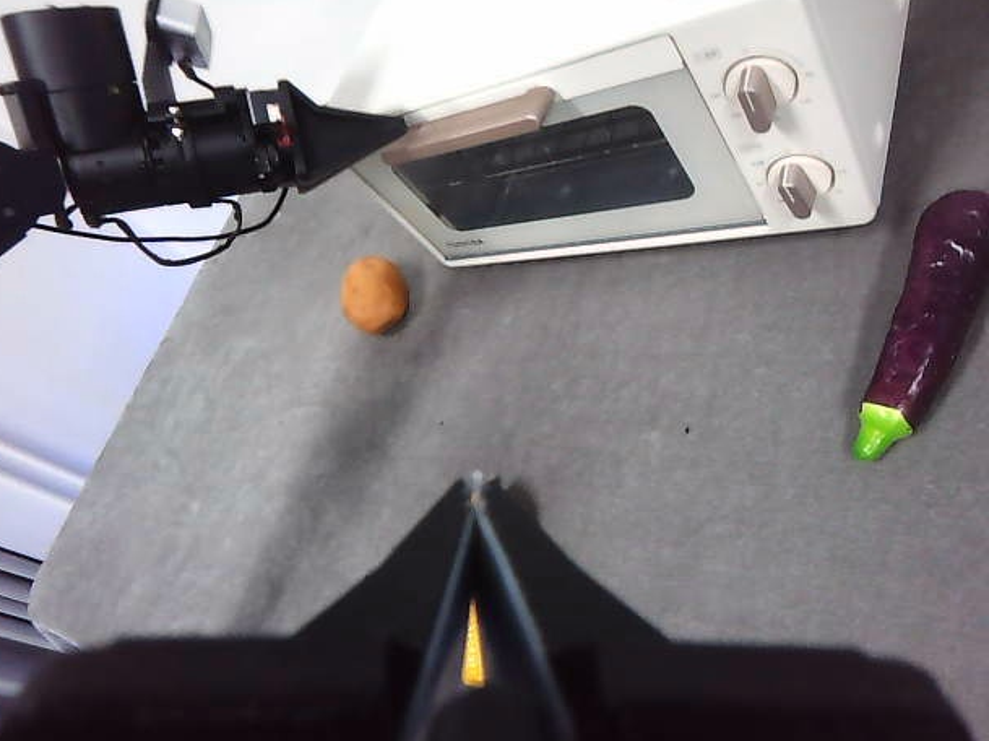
The forward offset of the eggplant at (947, 278) from the gripper's fingertips along the tool axis is eleven inches.
For alignment with the eggplant at (947, 278), the direction of travel is right.
